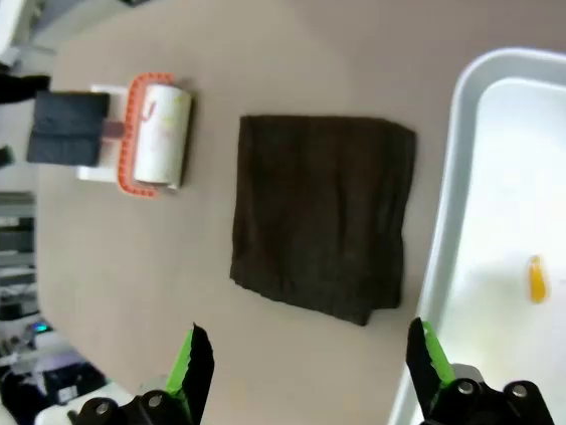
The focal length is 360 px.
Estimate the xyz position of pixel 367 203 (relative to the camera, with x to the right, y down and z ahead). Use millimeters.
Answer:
(67, -7, 288)

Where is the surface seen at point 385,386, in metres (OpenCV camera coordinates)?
(0.089, 0.152, 0.289)

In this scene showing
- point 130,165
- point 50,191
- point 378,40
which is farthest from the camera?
point 50,191

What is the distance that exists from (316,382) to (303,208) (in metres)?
0.166

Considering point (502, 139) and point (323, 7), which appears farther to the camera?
point (323, 7)

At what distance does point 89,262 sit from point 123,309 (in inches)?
4.36

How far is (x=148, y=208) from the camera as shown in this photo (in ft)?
1.467

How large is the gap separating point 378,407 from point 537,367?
0.477ft

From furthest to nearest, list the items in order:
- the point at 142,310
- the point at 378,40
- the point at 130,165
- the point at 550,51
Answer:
the point at 142,310
the point at 130,165
the point at 378,40
the point at 550,51

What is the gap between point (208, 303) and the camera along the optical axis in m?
0.393

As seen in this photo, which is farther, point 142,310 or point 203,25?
point 142,310

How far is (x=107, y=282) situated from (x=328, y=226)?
0.376m

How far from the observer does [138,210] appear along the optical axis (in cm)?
45.9

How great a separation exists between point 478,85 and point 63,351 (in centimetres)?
246.5

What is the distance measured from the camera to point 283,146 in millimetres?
333

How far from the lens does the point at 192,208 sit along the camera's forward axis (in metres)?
0.405

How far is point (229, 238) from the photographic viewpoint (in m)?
0.376

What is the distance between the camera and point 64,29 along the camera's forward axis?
2421 millimetres

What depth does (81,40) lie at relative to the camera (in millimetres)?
575

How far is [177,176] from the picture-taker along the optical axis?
1.297 ft

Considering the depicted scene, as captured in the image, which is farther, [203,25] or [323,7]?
[203,25]

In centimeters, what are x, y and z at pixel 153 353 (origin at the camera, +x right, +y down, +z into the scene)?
(-17.7, 18.9, 45.2)

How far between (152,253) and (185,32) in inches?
11.17
